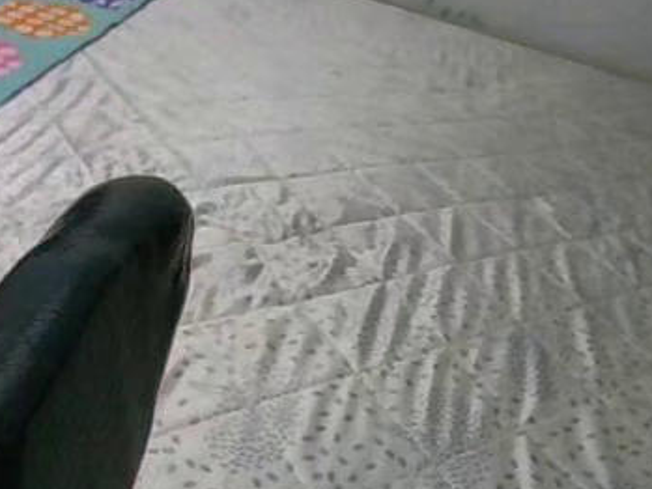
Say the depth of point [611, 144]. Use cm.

113.1 centimetres

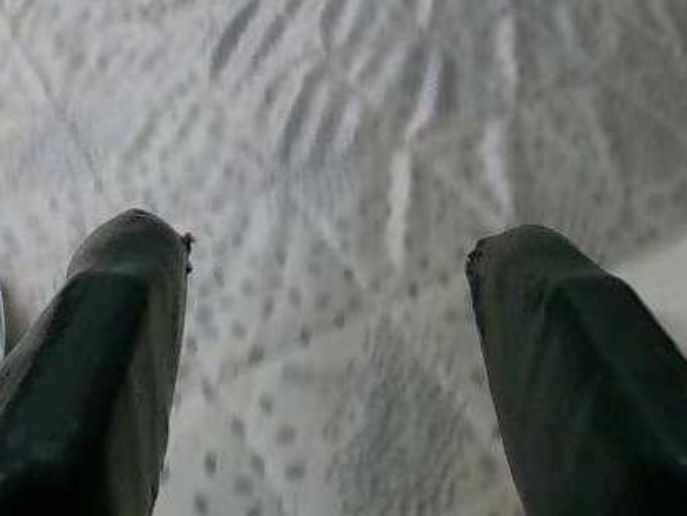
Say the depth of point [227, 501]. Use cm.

28.5 centimetres

